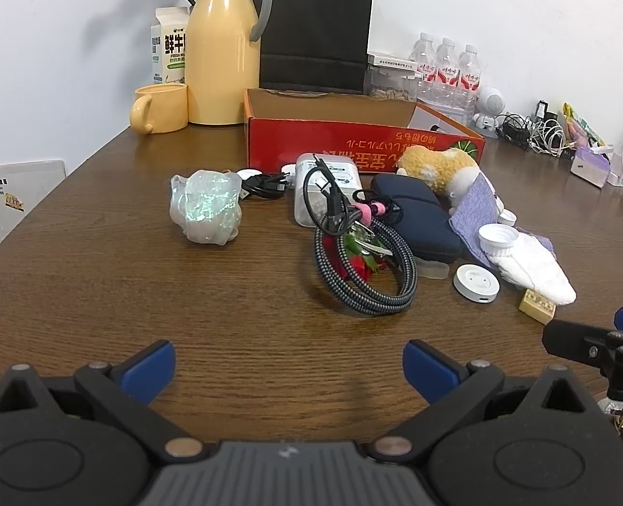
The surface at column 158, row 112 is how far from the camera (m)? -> 0.538 metres
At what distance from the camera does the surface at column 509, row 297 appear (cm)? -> 27.9 centimetres
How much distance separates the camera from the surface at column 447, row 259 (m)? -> 0.299 metres
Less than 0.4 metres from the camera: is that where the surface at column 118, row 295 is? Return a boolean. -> True
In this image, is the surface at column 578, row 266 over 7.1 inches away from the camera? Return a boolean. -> True
